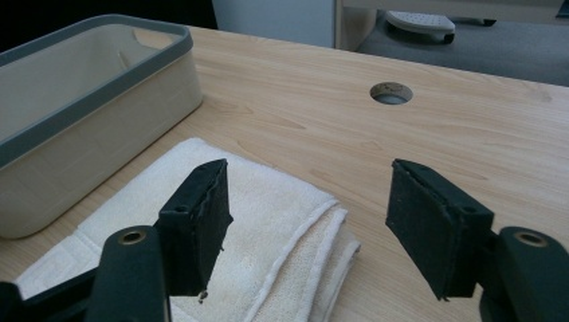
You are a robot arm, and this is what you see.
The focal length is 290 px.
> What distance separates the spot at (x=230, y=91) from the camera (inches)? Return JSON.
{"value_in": 15.4}
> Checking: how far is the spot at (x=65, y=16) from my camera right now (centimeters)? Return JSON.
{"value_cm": 104.8}
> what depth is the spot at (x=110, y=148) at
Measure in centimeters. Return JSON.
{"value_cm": 28.1}
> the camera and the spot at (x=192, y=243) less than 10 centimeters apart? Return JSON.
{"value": true}
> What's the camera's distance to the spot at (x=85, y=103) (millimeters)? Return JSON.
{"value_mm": 243}
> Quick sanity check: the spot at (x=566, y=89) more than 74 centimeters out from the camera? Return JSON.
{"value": false}
